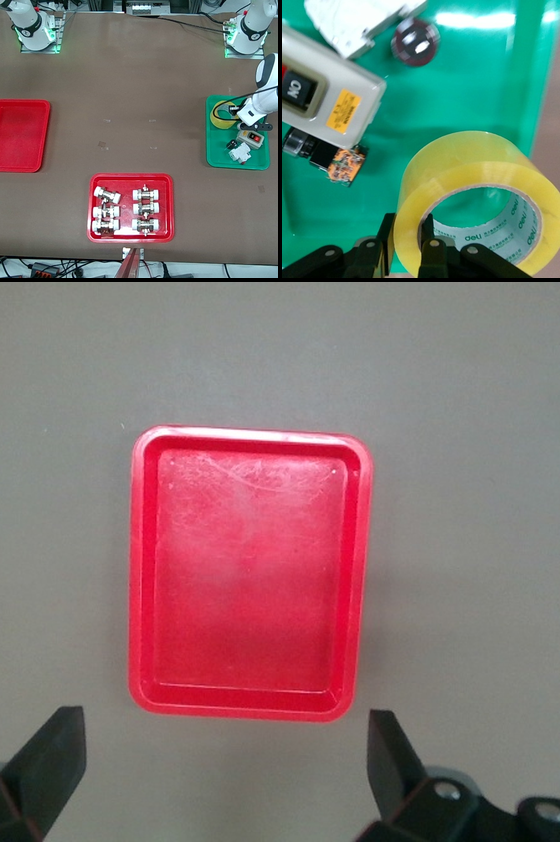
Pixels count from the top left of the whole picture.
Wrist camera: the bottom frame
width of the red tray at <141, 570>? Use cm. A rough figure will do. About 27 centimeters
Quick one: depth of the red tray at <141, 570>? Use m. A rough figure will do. About 0.54 meters
